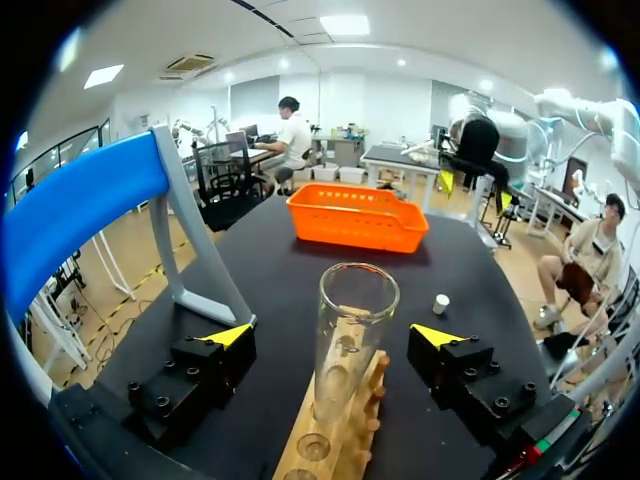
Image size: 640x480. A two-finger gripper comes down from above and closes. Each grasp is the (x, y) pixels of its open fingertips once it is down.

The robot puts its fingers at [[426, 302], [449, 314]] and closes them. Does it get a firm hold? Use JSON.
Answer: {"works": true}

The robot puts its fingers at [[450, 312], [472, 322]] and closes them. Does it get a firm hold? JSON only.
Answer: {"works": false, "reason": "misses"}

